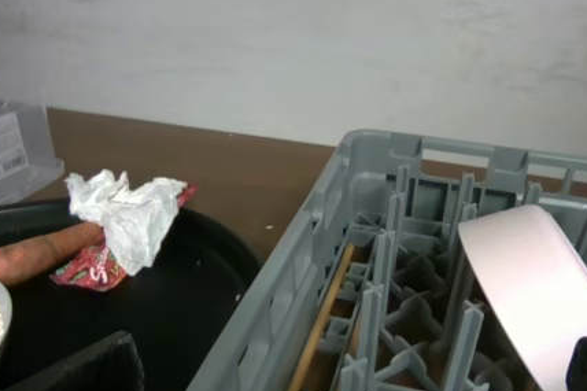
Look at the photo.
**Question:** How far past the fingertips, in the pointing direction, is the red wrapper (cm)? Reply in plain English.
**Answer:** 22.8 cm in the pointing direction.

**Question:** How far past the fingertips, in the pointing direction, is the bowl seen at (x=549, y=303) (cm)? Reply in plain English.
**Answer:** 11.0 cm in the pointing direction.

**Question:** Is the bowl seen at (x=549, y=303) located on the left relative to the gripper in this image? (Y/N)
**Answer:** N

